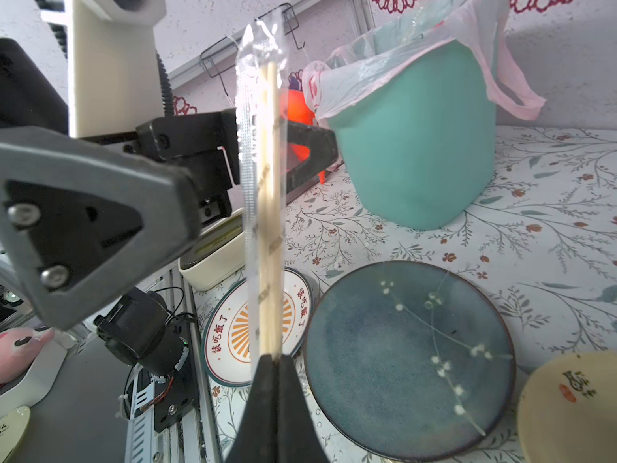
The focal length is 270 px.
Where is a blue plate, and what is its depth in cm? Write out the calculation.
Location: (409, 351)
Opposite edges: (358, 444), (460, 278)
Size in the image = √((460 − 358)² + (444 − 278)²) = 195 px
Physical size ≈ 20.7 cm
Depth = focal length × physical size ÷ size in the image = 270 × 20.7 ÷ 195 = 28.7 cm
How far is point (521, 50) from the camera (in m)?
0.480
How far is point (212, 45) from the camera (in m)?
0.594
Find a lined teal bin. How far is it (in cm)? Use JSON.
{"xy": [414, 134], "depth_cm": 33.2}
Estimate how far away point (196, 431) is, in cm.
35.6
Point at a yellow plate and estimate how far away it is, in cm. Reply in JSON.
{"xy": [588, 402], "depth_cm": 21.5}
